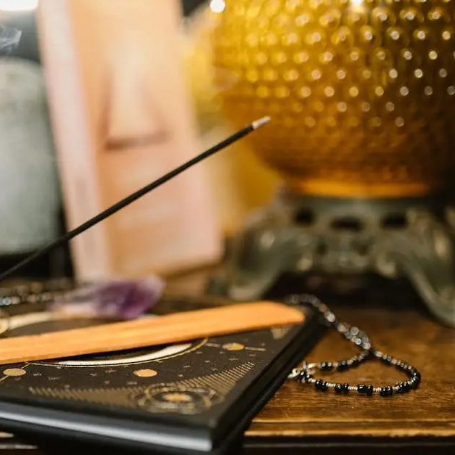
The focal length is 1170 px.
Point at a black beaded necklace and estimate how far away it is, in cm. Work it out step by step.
Position in the image: (353, 361)
Endpoints: (286, 300), (407, 391)
Span in the image = √((407 − 286)² + (391 − 300)²) = 151 px
Real span ≈ 7.4 cm
Distance from the camera = focal length × real span ÷ span in the image = 1170 × 7.4 ÷ 151 = 57.3 cm
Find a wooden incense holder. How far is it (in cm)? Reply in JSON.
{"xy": [79, 340], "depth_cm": 56.5}
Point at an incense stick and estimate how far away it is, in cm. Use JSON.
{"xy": [85, 227], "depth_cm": 55.4}
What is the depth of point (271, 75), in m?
0.655
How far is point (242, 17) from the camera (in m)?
0.660
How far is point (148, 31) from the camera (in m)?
0.816
